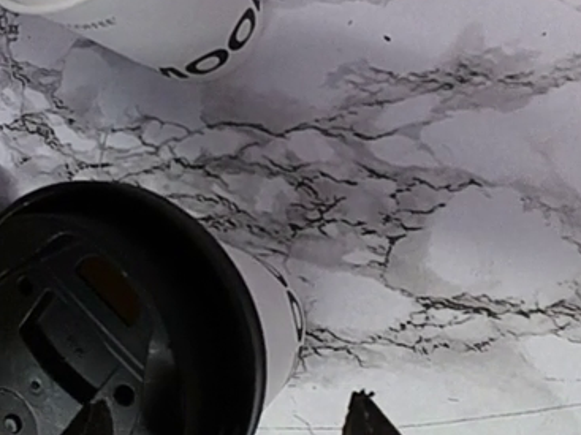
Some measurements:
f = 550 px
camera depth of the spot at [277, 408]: 0.224m
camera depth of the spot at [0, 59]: 0.289m
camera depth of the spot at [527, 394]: 0.199m
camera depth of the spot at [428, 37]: 0.225m
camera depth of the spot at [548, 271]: 0.202m
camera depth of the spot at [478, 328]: 0.207m
